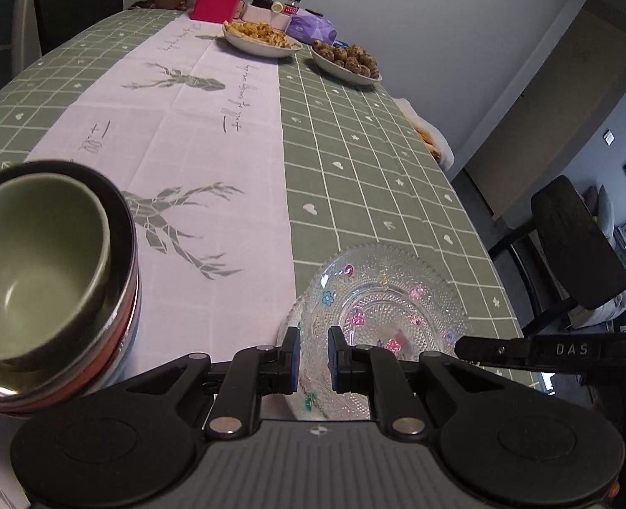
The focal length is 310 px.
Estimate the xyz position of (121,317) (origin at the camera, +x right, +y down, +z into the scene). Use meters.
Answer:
(-0.074, 0.024, 0.103)

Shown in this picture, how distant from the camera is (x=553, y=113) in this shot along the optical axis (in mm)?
1760

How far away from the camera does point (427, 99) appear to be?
1.243 meters

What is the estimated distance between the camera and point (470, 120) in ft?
4.444

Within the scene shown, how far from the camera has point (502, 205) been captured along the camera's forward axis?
2304 millimetres

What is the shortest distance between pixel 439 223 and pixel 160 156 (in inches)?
14.33

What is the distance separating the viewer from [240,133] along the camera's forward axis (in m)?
0.361

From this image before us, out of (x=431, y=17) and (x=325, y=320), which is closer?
(x=325, y=320)

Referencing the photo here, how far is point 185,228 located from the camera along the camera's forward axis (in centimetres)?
24.7

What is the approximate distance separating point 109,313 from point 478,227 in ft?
8.088

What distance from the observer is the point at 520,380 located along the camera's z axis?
0.955 feet

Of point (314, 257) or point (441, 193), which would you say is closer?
point (314, 257)

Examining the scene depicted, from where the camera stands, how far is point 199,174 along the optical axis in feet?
0.960

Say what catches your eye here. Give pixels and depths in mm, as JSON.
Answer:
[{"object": "white runner", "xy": [191, 119], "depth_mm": 344}, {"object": "green checked tablecloth", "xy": [358, 157], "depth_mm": 436}]

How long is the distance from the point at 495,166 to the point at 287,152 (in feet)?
8.852

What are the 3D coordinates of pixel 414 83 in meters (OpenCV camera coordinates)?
(0.444, -0.757, 1.175)

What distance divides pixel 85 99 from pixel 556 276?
1127 mm

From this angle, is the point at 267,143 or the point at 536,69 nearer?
the point at 267,143
